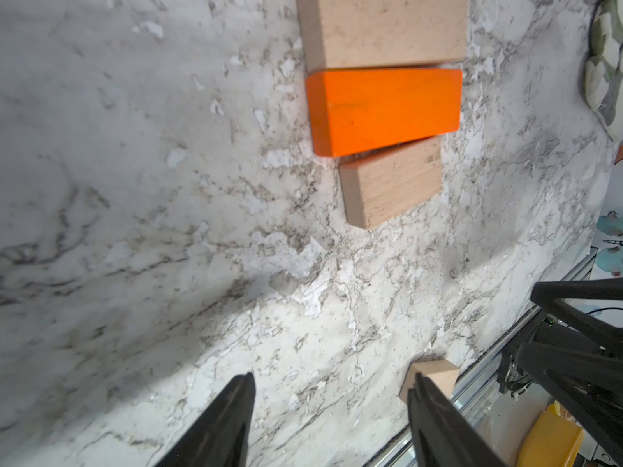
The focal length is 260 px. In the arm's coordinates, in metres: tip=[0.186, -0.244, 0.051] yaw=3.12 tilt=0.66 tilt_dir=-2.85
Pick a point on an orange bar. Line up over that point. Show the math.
Orange bar: pixel (373, 109)
Spot straight below the gripper: (279, 331)
Gap right in the image ~ 0.041 m
Gap up in the image ~ 0.094 m
Image right, in the arm's axes = (cos(yaw), sin(yaw)) = (cos(3.12), sin(3.12)) = (-1.000, 0.022)
Image up, in the arm's axes = (-sin(yaw), cos(yaw)) = (-0.022, -1.000)
Move = gap right * image right + gap up * image up = 0.041 * (-1.000, 0.022) + 0.094 * (-0.022, -1.000) = (-0.043, -0.093) m
New position = tip + move = (0.186, -0.244) + (-0.043, -0.093) = (0.143, -0.337) m
Distance to move = sqrt((-0.043)**2 + (-0.093)**2) = 0.102 m
Lined up already (within 0.02 m)? 0.102 >= 0.02, so no
